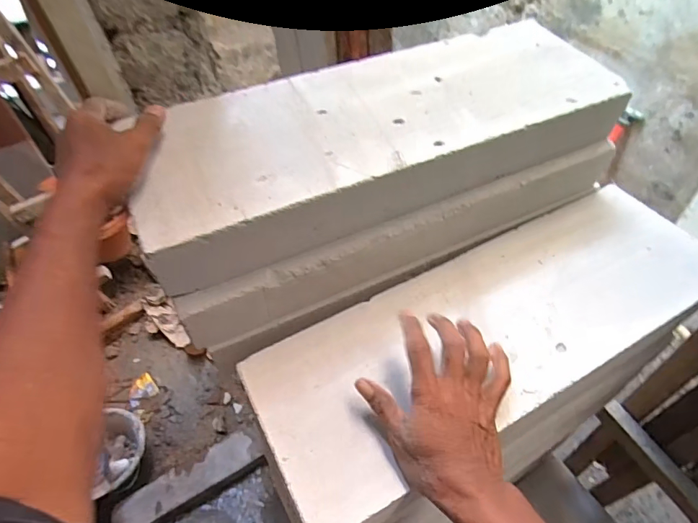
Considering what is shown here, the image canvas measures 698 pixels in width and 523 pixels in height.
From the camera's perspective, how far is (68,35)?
43.2cm

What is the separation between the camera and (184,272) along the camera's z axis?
0.400 meters

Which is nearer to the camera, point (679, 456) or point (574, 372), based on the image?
point (574, 372)

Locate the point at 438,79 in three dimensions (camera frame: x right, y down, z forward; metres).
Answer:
(0.107, -0.219, 0.532)

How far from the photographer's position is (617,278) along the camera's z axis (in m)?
0.541

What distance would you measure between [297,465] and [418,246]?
26.7cm

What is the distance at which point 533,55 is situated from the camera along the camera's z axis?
57.5cm

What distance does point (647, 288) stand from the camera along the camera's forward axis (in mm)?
530

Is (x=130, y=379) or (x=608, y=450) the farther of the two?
(x=130, y=379)

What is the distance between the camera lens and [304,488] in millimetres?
391

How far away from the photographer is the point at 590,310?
512 mm

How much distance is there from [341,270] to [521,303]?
21.9 cm

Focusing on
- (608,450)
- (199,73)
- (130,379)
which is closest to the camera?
(199,73)

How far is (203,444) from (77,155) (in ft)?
4.247

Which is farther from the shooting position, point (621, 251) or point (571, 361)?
point (621, 251)

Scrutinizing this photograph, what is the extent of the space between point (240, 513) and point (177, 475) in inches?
8.60

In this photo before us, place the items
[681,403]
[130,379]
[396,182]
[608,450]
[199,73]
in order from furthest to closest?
[130,379] > [608,450] > [681,403] > [199,73] > [396,182]

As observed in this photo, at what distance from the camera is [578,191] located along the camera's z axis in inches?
24.73

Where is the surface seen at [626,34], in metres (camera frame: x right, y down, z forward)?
(0.933, -0.763, 1.486)

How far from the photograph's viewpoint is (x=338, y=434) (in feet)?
1.378

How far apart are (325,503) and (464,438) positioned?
13.3cm

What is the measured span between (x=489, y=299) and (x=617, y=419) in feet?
1.673

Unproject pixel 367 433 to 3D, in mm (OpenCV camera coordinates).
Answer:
(17, 163, 418)
